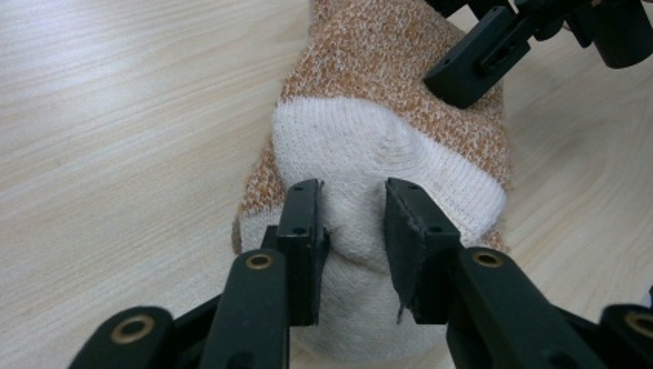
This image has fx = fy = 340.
Operator: I need to know which is nearer the camera, the white knit at <362, 145> or the surface at <555, 257>. Tell me briefly.
Robot: That's the white knit at <362, 145>.
Operator: Judging from the image, how far is the surface at <416, 314> from the white knit at <362, 145>? No need to be exact. Tell me briefly.
Robot: Close to 6 centimeters.
Operator: Report the depth difference of the surface at <196, 100> with respect to the surface at <76, 216>. No need to be exact. Tell me briefly.
Robot: My estimate is 5 centimeters.
